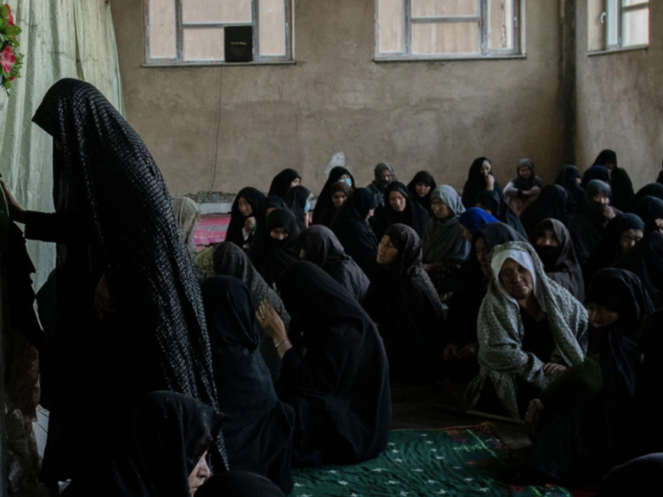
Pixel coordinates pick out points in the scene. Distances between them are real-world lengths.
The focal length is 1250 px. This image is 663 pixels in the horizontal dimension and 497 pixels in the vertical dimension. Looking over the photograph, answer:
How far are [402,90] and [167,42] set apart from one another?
2810 millimetres

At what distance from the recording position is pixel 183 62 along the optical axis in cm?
1446

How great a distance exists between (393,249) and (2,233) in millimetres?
3004

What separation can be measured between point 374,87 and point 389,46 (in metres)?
0.55

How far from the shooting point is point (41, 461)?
3.82m

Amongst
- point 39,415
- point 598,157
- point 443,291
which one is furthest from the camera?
point 598,157

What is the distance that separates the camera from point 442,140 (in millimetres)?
14947

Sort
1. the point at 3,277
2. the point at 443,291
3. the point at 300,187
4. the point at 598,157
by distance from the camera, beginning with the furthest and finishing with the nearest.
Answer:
the point at 598,157
the point at 300,187
the point at 443,291
the point at 3,277

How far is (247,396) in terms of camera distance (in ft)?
13.4

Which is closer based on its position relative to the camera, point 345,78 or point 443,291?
point 443,291

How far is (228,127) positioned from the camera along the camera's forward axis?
48.1 feet

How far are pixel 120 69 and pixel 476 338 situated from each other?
9225 mm

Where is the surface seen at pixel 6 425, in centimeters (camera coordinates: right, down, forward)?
(-96, 53, 362)

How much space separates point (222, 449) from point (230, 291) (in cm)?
64

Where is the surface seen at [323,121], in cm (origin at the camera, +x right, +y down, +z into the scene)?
(-10, -150, 1475)

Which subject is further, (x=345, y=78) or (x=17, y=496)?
(x=345, y=78)

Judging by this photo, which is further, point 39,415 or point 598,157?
point 598,157

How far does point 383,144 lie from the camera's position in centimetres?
1486

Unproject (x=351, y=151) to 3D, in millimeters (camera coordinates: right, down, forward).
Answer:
(223, -1142, 14842)

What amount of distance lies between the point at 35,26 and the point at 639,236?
3305 millimetres

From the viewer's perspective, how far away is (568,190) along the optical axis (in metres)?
10.5

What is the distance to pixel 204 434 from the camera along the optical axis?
2.41 meters

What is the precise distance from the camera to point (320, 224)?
353 inches
